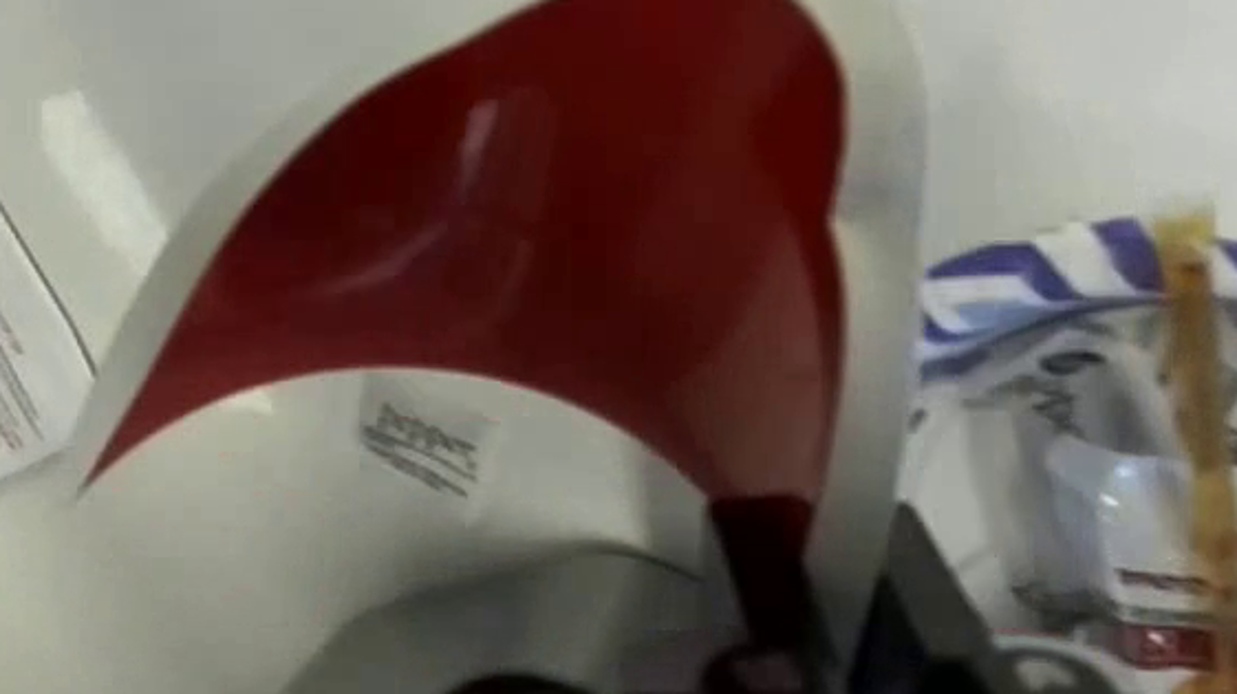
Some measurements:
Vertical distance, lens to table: 257 millimeters.
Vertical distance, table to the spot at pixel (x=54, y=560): 0 millimeters.
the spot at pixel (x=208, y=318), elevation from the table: 105 millimeters.
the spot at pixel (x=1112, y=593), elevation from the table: 26 millimeters.
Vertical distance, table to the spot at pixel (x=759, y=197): 101 millimeters.
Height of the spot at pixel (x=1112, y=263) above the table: 35 millimeters.
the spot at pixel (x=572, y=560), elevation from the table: 0 millimeters.
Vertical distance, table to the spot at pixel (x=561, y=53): 101 millimeters.
